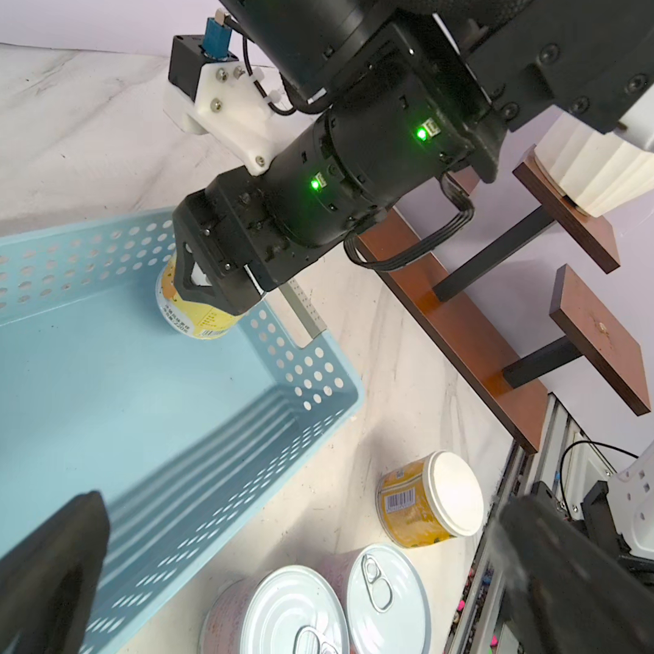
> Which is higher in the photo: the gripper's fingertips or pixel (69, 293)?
pixel (69, 293)
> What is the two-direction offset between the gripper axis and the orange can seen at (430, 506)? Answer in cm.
10.4 cm right; 22.6 cm down
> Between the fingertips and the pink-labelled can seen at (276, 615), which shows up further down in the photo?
the pink-labelled can seen at (276, 615)
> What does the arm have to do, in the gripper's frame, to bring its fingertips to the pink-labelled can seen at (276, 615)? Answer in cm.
1.9 cm left; 18.7 cm down; 7.4 cm forward
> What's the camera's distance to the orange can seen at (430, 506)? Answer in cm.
35.0 cm
